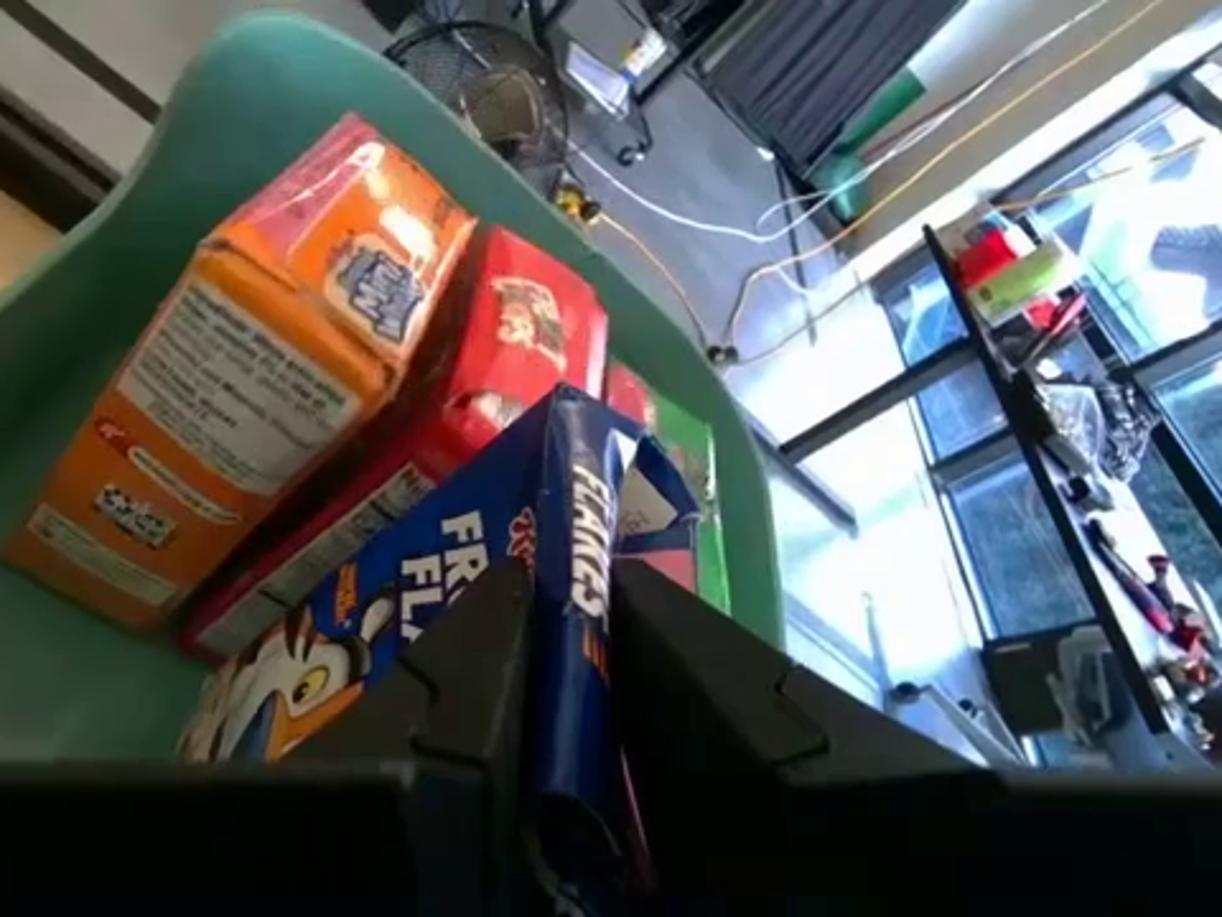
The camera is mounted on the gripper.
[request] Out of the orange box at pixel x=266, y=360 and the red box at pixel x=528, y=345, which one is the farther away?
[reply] The red box.
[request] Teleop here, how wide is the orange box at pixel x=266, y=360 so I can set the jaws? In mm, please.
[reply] 39 millimetres.
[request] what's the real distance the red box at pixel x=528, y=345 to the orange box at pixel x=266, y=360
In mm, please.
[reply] 52 millimetres.
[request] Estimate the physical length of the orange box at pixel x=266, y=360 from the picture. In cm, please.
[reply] 13.2 centimetres.
